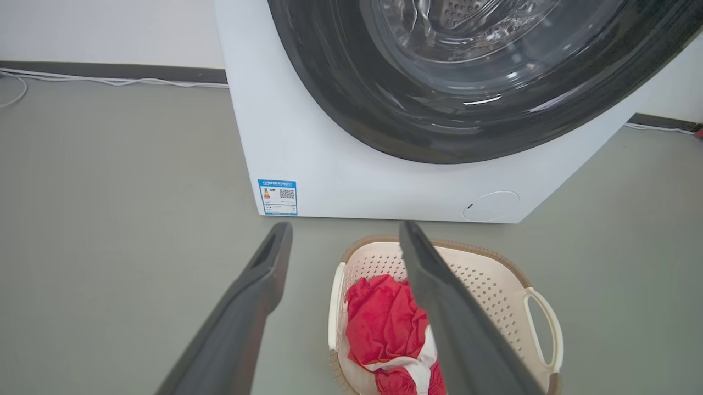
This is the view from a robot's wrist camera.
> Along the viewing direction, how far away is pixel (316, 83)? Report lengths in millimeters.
Around 299 millimeters.
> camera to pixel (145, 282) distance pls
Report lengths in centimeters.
Approximately 46.7 centimeters.
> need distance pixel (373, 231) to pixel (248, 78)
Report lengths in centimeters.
It comes to 38.2 centimeters.
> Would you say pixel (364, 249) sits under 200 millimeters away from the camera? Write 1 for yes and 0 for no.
0
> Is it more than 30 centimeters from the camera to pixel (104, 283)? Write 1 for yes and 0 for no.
1
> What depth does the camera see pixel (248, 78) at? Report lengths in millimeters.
Roughly 313 millimeters from the viewpoint.
